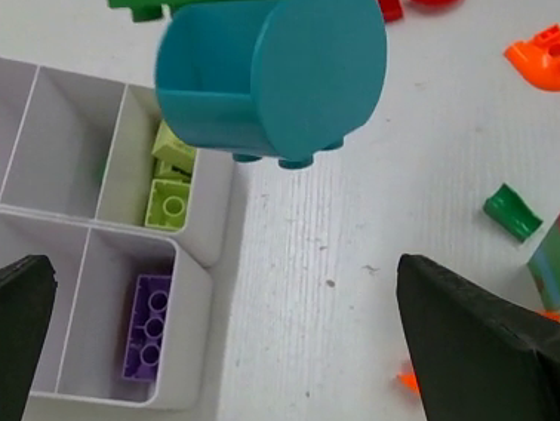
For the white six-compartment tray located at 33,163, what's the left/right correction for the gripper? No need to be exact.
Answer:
It's 121 mm to the left.
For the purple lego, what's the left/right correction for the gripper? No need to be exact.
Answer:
It's 49 mm to the left.
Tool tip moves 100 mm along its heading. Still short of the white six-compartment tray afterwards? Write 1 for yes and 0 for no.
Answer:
1
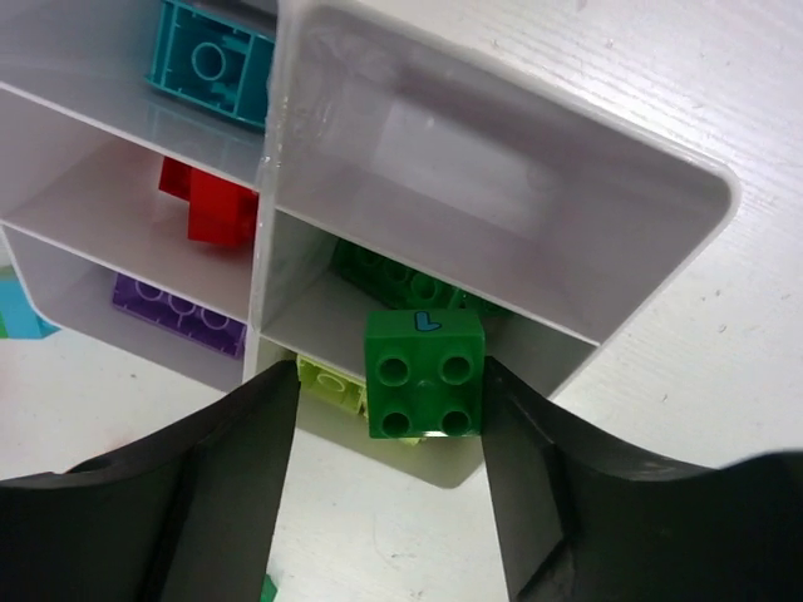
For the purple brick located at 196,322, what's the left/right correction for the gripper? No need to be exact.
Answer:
It's 88 mm to the left.
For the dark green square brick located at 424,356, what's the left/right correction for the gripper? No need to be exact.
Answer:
It's 11 mm to the right.
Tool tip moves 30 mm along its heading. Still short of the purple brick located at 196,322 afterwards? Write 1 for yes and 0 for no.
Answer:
1
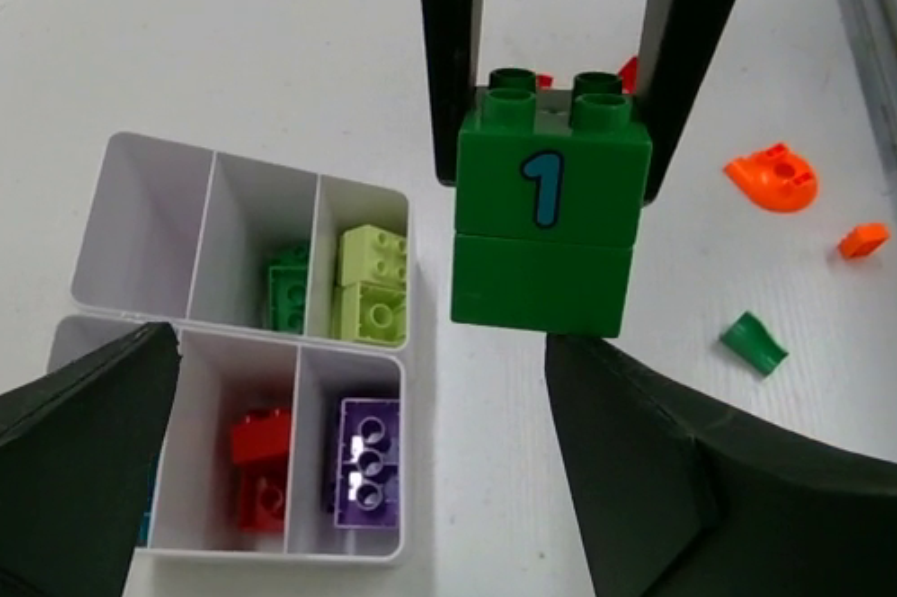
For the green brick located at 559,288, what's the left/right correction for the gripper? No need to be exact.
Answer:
It's 38 mm to the right.
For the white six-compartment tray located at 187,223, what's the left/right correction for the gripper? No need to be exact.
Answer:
It's 109 mm to the left.
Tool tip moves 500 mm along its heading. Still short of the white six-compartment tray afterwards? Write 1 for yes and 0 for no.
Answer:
0
